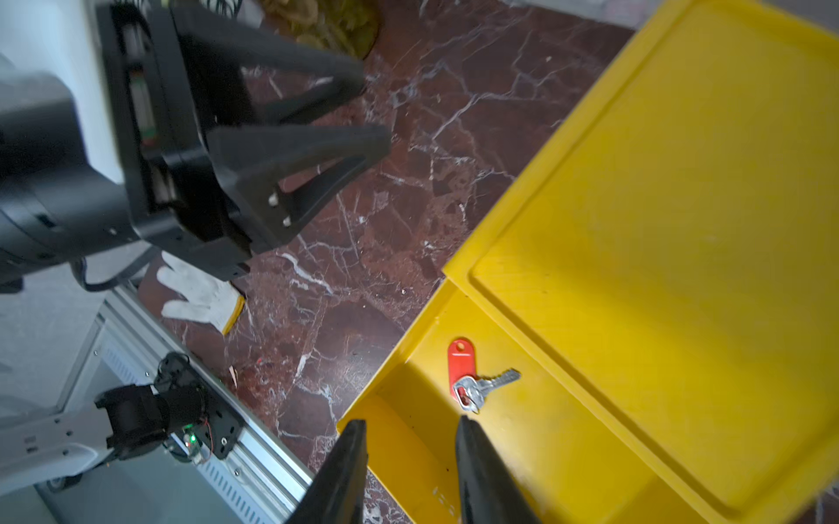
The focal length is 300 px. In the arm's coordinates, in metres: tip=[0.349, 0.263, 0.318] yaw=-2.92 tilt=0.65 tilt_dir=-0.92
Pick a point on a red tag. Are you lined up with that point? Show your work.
Red tag: at (461, 350)
Spot straight below the gripper: (468, 354)
Gap right in the image: about -0.005 m
Gap up in the image: about 0.003 m
Image right, in the arm's axes = (cos(yaw), sin(yaw)) = (cos(-2.92), sin(-2.92)) = (-0.976, -0.220)
Image up, in the arm's axes = (-sin(yaw), cos(yaw)) = (0.220, -0.976)
Move = gap right * image right + gap up * image up = -0.005 * (-0.976, -0.220) + 0.003 * (0.220, -0.976) = (0.006, -0.002) m
Target = tip + move = (0.349, 0.263) + (0.006, -0.002) = (0.355, 0.261) m
Length of the move = sqrt(0.006^2 + (-0.002)^2) = 0.006 m
Lined up (within 0.02 m)? 0.006 < 0.02, so yes
